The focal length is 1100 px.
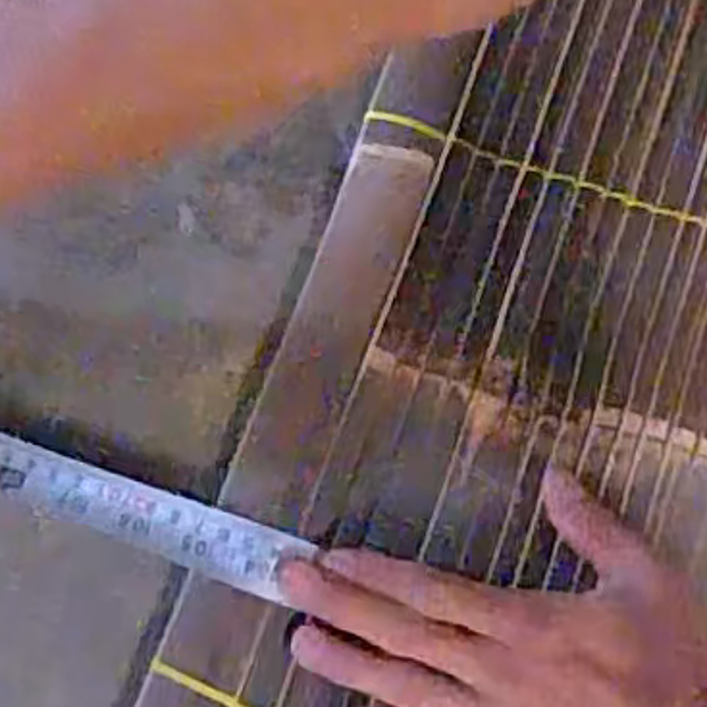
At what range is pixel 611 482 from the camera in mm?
421

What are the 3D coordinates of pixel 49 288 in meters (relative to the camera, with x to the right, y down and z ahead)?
(-0.125, -0.027, 0.441)

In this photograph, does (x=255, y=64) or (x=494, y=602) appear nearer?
(x=494, y=602)

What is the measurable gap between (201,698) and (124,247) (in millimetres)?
181

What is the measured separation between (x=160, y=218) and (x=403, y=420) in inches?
5.13

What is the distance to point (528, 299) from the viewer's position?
1.425 feet

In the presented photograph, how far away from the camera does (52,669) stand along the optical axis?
39.9 cm

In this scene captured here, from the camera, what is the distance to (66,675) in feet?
1.31

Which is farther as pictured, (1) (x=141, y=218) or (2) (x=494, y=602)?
(1) (x=141, y=218)

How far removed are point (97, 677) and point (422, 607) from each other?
0.12m

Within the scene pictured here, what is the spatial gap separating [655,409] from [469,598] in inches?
4.16

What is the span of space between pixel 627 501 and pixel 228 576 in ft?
0.50

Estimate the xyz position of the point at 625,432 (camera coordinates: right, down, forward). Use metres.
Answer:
(0.103, 0.030, 0.427)

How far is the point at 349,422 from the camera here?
1.386 ft

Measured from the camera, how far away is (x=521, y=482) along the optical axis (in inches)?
16.40

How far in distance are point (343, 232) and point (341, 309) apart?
0.100 ft

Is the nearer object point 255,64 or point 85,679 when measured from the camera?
point 85,679

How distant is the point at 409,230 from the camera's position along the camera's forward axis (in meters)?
0.43

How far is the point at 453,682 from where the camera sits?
38.9 centimetres

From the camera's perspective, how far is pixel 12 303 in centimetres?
43.7

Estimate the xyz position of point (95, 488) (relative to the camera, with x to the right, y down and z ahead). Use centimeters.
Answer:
(-9.7, 5.1, 40.7)
